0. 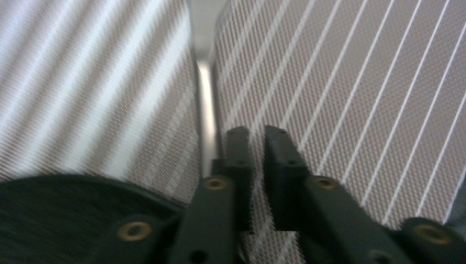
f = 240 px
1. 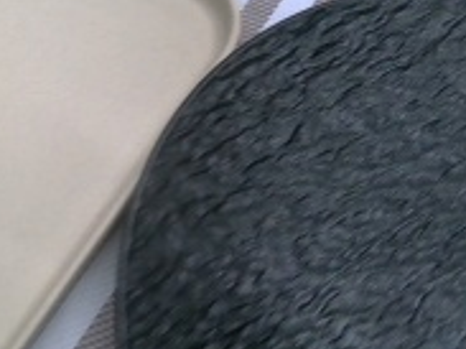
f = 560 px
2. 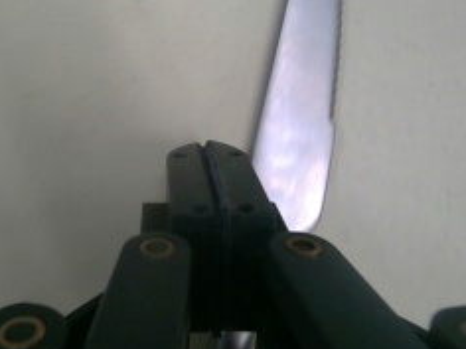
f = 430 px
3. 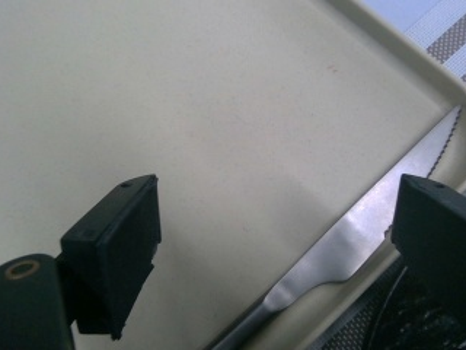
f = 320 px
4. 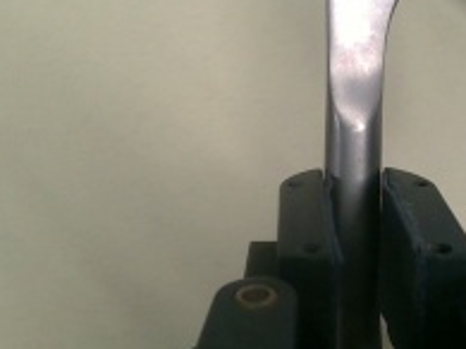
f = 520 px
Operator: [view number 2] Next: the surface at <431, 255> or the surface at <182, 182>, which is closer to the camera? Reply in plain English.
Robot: The surface at <182, 182> is closest.
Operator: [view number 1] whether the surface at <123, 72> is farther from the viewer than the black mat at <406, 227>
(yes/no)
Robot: yes
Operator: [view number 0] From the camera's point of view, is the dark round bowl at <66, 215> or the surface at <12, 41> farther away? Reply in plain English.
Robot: The farther one is the surface at <12, 41>.
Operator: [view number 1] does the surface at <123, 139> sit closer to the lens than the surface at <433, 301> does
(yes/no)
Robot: no
